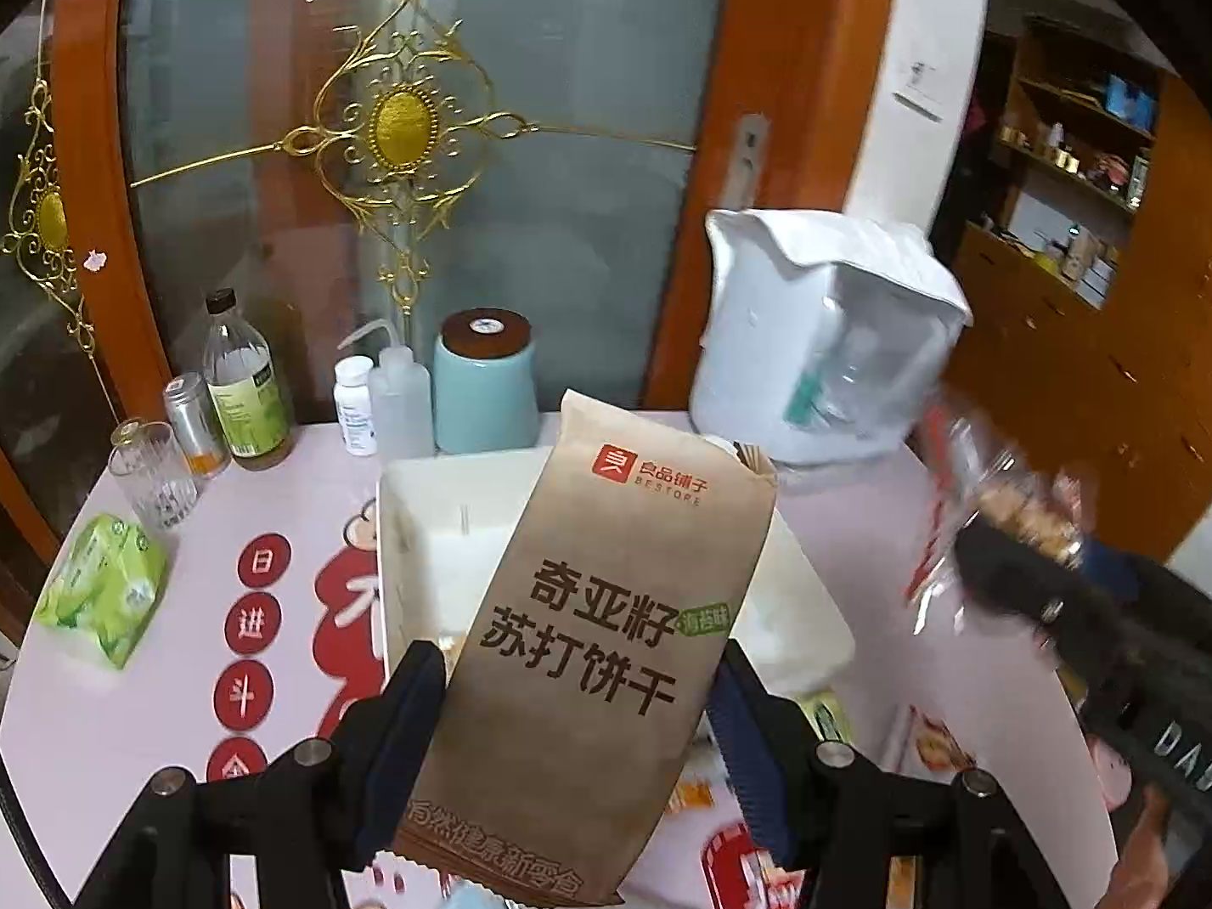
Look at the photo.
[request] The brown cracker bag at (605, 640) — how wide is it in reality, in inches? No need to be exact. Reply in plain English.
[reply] The width of the brown cracker bag at (605, 640) is 2 inches.
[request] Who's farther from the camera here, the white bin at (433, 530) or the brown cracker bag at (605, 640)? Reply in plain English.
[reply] Comparing the brown cracker bag at (605, 640) and the white bin at (433, 530), the more distant object is the white bin.
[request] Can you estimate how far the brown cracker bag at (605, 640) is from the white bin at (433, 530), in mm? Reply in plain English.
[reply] The direct distance between the white bin at (433, 530) and the brown cracker bag at (605, 640) works out to 373 millimetres.
